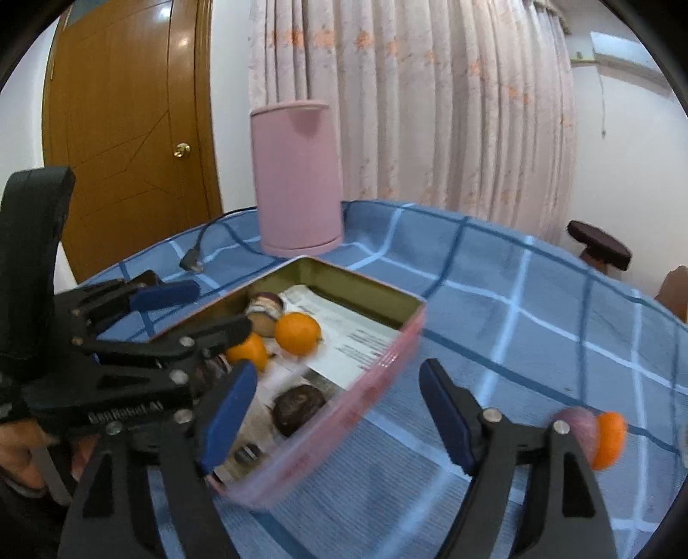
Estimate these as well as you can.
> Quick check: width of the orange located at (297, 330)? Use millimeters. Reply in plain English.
To fit around the orange located at (297, 330), the fingers should spread 37 millimeters.
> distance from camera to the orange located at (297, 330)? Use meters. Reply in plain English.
Looking through the camera, the orange located at (297, 330) is about 0.206 meters away.
